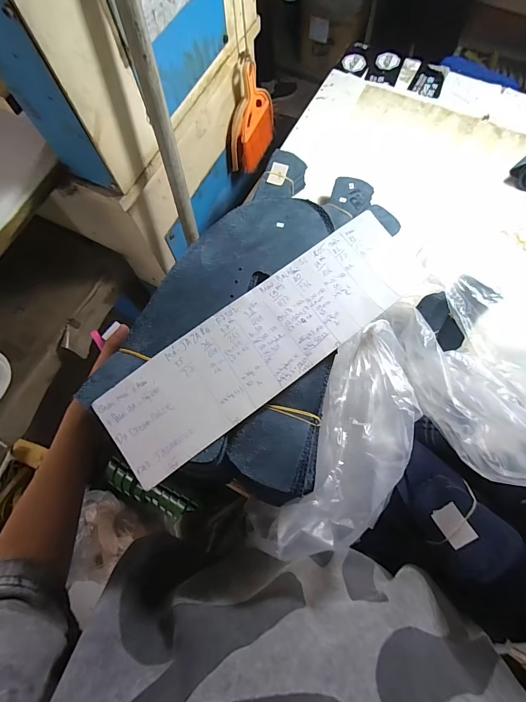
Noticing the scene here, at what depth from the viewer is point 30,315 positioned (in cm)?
76.0

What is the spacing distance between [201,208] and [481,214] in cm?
58.9

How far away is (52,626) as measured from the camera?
0.981ft

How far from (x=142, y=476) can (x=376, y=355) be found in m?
0.233

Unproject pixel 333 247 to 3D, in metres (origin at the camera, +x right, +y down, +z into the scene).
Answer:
(0.069, -0.101, 0.335)

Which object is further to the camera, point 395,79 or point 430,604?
point 395,79

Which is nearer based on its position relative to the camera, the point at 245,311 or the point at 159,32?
the point at 245,311

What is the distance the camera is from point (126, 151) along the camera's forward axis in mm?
504

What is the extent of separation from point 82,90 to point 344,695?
614mm

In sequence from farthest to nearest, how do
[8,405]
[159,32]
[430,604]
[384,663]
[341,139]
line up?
1. [341,139]
2. [8,405]
3. [159,32]
4. [430,604]
5. [384,663]

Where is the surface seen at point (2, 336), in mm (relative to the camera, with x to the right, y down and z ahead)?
(-547, -30, 720)

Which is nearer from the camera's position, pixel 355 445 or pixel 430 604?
pixel 355 445

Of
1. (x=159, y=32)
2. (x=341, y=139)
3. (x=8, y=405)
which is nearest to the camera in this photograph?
(x=159, y=32)

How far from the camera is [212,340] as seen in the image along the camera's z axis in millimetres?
310

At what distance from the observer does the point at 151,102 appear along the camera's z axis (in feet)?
1.478

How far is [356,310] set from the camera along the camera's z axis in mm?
316

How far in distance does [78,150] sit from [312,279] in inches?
16.09

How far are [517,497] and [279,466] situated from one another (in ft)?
0.929

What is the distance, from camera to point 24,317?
75.4 centimetres

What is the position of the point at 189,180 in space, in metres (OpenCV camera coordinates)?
(-0.150, -0.348, 0.699)

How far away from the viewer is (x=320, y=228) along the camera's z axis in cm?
35.2

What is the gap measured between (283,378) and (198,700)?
21.2 centimetres

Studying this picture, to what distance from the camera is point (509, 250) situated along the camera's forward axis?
2.047ft
